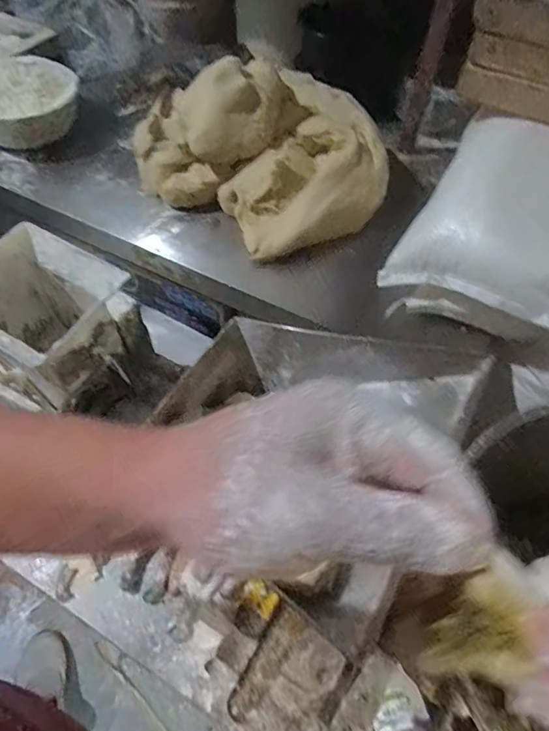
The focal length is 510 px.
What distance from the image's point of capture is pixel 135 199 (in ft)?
2.89

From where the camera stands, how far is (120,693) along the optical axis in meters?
1.13

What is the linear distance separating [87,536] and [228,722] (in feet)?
1.62

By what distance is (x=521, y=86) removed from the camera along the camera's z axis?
63.7 cm

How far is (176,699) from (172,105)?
119.7 centimetres

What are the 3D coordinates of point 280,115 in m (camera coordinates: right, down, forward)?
(0.009, -0.395, 0.806)

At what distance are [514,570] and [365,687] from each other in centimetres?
51.3

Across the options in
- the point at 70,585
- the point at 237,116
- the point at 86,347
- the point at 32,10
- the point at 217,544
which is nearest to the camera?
the point at 217,544

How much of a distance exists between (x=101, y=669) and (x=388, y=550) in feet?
4.08

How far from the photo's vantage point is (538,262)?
2.063 ft

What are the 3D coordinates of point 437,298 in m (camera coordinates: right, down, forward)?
(0.224, -0.092, 0.698)

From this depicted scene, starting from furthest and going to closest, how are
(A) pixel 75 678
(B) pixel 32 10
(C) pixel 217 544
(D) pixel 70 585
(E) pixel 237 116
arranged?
(B) pixel 32 10 > (A) pixel 75 678 > (E) pixel 237 116 > (D) pixel 70 585 > (C) pixel 217 544

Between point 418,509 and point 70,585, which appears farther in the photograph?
point 70,585

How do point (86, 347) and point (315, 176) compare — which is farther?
point (315, 176)

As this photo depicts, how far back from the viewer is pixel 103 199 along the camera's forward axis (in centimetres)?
88.8

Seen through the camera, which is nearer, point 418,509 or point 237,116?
point 418,509

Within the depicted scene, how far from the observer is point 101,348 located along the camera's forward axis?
0.49 metres

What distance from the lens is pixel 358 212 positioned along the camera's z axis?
779mm

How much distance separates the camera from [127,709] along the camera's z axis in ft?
3.66

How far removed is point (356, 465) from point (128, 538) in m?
0.09

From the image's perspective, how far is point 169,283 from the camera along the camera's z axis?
85.0 cm

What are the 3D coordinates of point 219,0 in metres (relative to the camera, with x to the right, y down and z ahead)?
(-0.138, -0.913, 1.273)

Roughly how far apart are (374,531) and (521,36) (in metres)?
0.66
